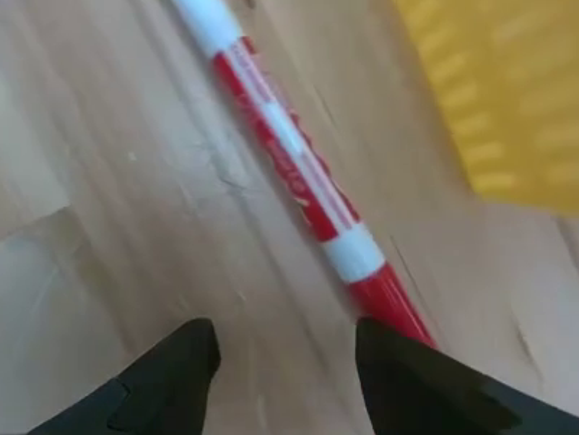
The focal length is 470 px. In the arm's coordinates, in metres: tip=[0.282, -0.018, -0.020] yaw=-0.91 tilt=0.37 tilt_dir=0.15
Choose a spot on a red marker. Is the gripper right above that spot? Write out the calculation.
Red marker: pixel (288, 135)
Spot straight below the gripper: (280, 331)
Offset right in the image ~ 0.001 m
Offset up in the image ~ 0.045 m
Image right, in the arm's axes = (cos(yaw), sin(yaw)) = (cos(-0.91), sin(-0.91)) = (0.614, -0.790)
Image up, in the arm's axes = (-sin(yaw), cos(yaw)) = (0.790, 0.614)
Move = offset right * image right + offset up * image up = 0.001 * (0.614, -0.790) + 0.045 * (0.790, 0.614) = (0.036, 0.027) m
New position = tip + move = (0.282, -0.018) + (0.036, 0.027) = (0.318, 0.009) m
Length of the move = sqrt(0.036**2 + 0.027**2) = 0.045 m
Lined up (within 0.02 m)? 0.045 >= 0.02, so no
